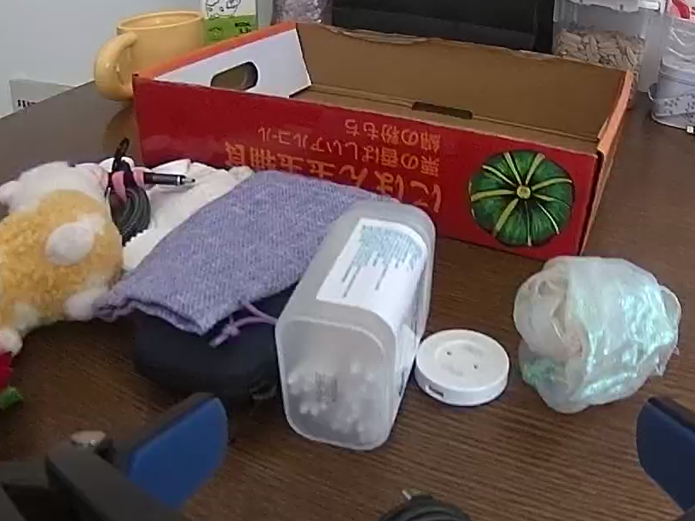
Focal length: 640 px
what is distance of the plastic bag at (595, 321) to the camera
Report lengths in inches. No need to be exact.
9
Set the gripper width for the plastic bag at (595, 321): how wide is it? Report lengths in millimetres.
65
